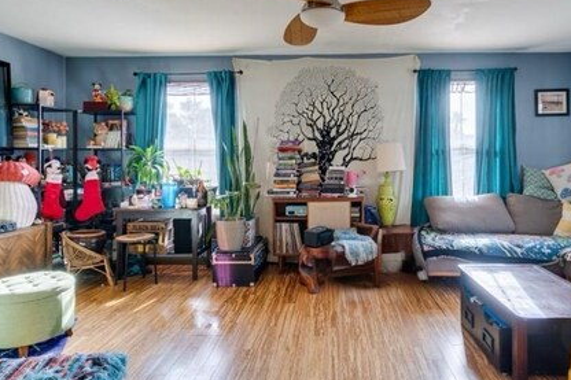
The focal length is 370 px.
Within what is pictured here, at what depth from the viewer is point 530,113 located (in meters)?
3.97

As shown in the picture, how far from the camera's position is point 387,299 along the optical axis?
10.7 feet

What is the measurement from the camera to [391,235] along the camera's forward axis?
389 centimetres

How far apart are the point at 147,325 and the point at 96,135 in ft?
7.94

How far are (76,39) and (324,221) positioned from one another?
3.13 m

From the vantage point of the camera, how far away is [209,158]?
4.54 m

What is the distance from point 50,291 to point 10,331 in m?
0.28

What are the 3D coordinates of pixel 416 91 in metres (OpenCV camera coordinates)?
(1.54, -1.16, 4.06)

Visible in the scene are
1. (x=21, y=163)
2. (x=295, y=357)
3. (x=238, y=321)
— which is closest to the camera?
(x=295, y=357)

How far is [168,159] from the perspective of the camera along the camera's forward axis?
4595 mm

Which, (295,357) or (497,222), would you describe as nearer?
(295,357)

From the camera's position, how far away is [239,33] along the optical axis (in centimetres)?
356

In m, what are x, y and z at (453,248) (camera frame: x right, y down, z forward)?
(1.62, 0.55, 3.43)

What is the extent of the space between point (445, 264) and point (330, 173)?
1.48m

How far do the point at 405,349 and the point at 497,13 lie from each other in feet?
8.89

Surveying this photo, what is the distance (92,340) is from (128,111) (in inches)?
99.6

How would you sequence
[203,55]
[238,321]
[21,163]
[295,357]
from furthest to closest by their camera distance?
[203,55] > [21,163] > [238,321] > [295,357]

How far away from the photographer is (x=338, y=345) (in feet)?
8.34

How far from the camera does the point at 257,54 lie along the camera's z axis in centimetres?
434

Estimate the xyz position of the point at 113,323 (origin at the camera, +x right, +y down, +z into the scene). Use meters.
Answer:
(-1.26, 0.97, 3.08)

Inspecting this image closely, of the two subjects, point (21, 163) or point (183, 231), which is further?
point (183, 231)

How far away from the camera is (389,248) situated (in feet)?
12.9
